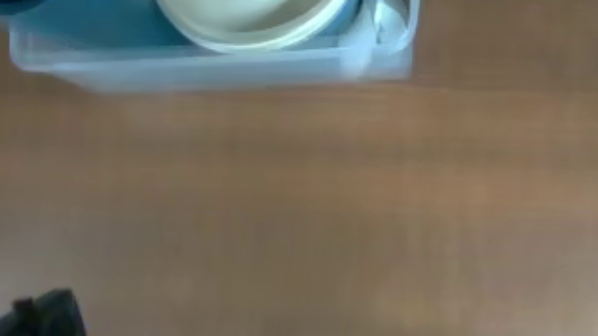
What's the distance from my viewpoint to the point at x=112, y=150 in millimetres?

569

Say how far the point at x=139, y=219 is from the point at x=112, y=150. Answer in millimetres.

68

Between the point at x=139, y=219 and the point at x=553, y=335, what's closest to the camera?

point at x=553, y=335

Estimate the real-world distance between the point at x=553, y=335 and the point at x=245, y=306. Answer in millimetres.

236

